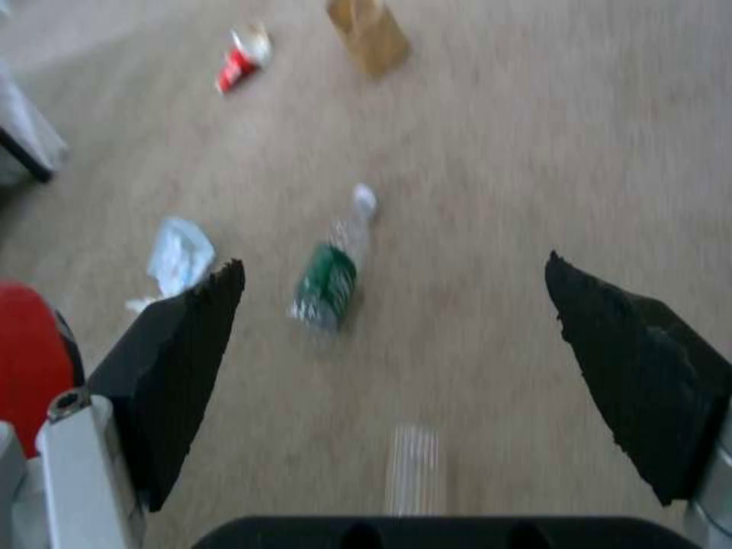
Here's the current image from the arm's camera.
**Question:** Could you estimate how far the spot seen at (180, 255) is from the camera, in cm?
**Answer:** 58.7 cm

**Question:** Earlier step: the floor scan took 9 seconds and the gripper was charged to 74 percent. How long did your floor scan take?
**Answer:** 9 seconds

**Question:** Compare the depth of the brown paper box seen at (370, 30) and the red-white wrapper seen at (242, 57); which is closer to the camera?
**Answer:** the brown paper box

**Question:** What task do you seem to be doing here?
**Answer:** Picking up litter from the floor

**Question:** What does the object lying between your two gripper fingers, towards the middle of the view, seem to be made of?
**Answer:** It seems to be made of clear plastic.

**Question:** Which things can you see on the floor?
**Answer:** I can see a green-labelled bottle, a crumpled pale blue item, a red and white item, a brown paper item and a clear ribbed item.

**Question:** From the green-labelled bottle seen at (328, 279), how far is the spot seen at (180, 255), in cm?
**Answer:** 30.6 cm

